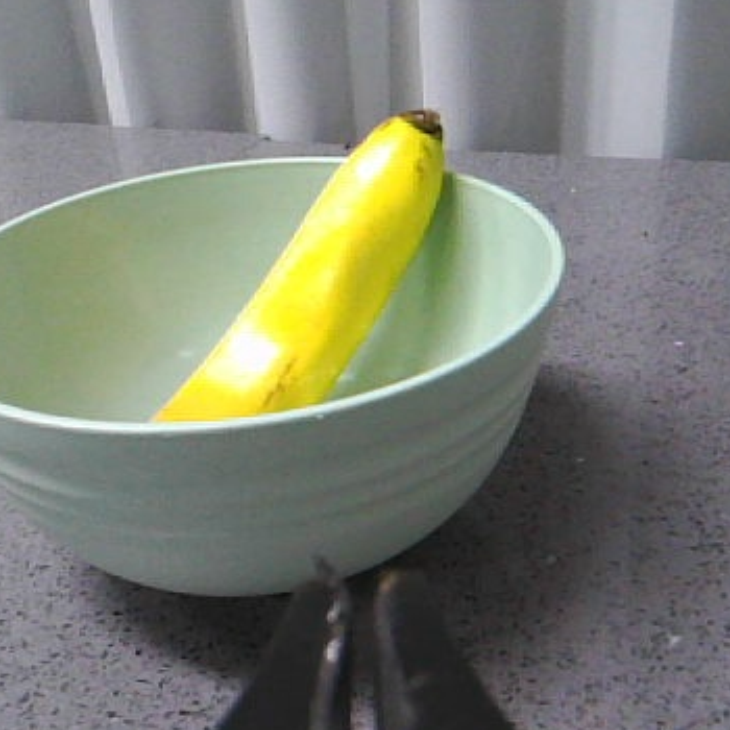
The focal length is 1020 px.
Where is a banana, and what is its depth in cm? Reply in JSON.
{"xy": [290, 341], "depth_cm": 34.6}
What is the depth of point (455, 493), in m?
0.28
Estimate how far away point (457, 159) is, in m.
0.70
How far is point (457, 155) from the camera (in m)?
0.71
